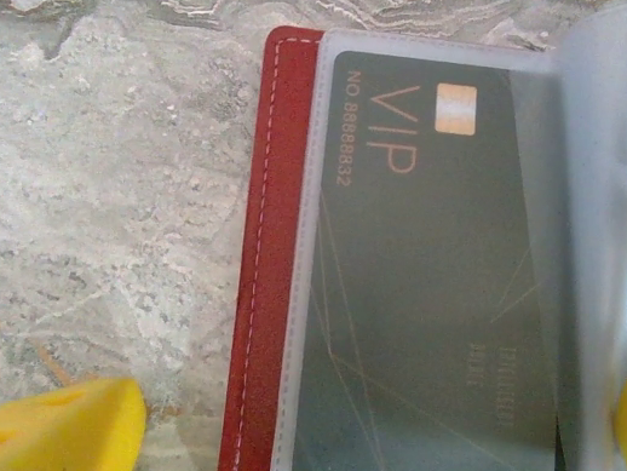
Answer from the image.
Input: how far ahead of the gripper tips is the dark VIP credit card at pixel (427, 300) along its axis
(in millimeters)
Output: approx. 7 millimeters
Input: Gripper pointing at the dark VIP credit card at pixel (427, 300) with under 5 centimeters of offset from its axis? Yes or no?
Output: yes
